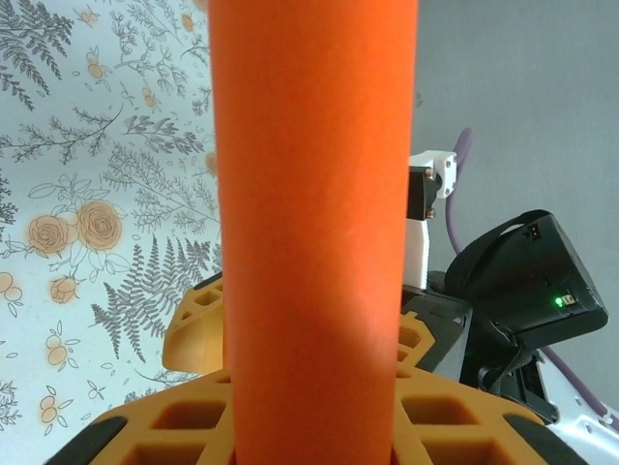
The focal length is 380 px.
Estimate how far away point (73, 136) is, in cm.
28.7
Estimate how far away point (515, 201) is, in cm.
67.1
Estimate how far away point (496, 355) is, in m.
0.231
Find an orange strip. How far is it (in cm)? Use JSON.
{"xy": [312, 75], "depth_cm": 4.1}
